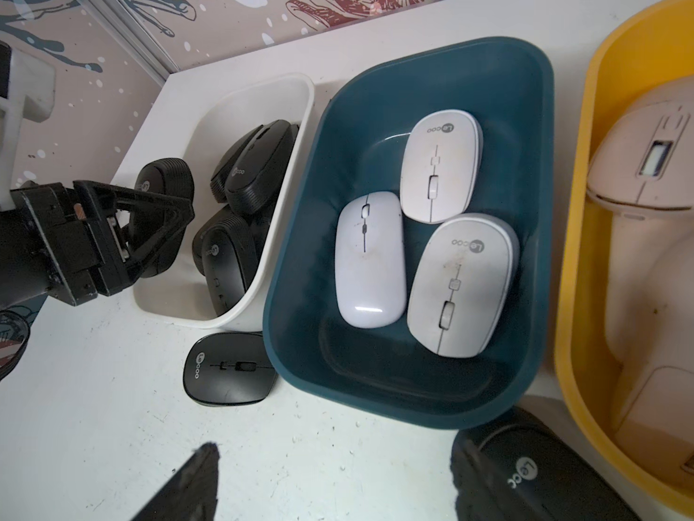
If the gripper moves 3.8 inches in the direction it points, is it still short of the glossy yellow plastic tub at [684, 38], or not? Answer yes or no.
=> yes
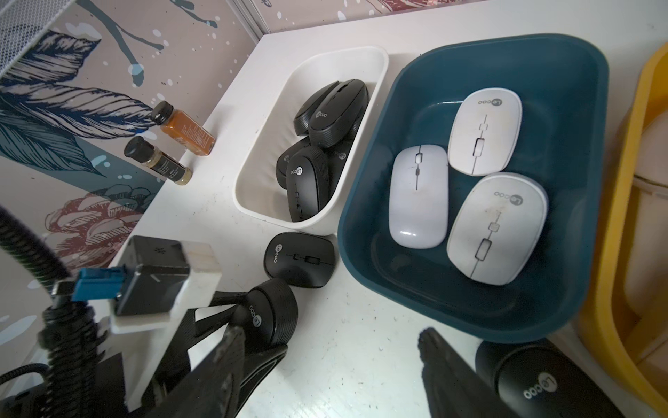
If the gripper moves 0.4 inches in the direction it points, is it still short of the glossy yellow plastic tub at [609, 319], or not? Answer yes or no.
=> yes
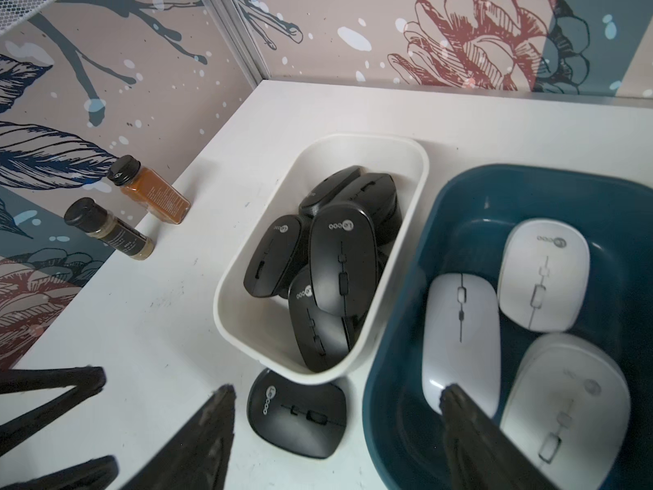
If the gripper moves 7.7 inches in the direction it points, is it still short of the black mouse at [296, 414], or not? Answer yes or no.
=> no
